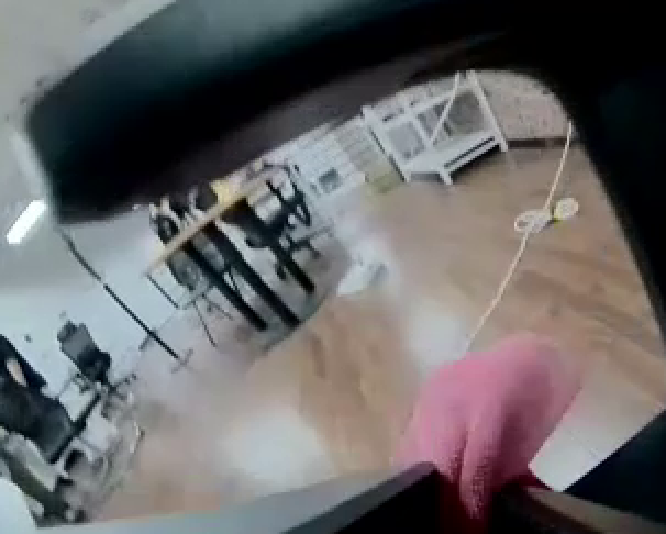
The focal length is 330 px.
Work out how far the point at <489, 293> is from the camera's viewpoint. [metres] Reply in plain English.
Answer: About 1.054 m.
Depth-wise, the point at <449, 480> or the point at <212, 445>: which comes first? Reply in plain English.
Answer: The point at <449, 480>.
From the camera, how far is the point at <647, 458> (metres)? Reply in plain English.
Answer: About 0.074 m.
Could you tell me how far apart the point at <449, 484> and the point at <354, 313> really are (metres)? Reply in plain English.
Answer: Best guess: 1.491 m.
